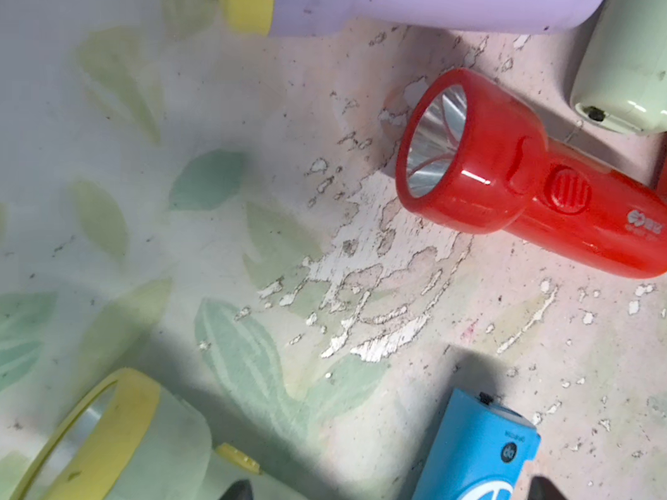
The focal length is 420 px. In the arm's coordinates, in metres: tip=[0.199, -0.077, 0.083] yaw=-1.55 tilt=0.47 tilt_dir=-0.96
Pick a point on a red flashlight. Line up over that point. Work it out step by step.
Red flashlight: at (485, 176)
Where the gripper would land: (314, 347)
Gap right in the picture ≈ 0.042 m
Gap up in the picture ≈ 0.061 m
Picture right, in the arm's axes = (cos(yaw), sin(yaw)) = (cos(-1.55), sin(-1.55)) = (0.021, -1.000)
Picture up, in the arm's axes = (-sin(yaw), cos(yaw)) = (1.000, 0.021)
Move = gap right × picture right + gap up × picture up = 0.042 × (0.021, -1.000) + 0.061 × (1.000, 0.021) = (0.062, -0.041) m
Target = tip + move = (0.199, -0.077) + (0.062, -0.041) = (0.261, -0.118) m
Length of the move = √(0.062² + (-0.041)²) = 0.074 m
Lined up before moving (within 0.02 m)? 0.074 ≥ 0.02, so no
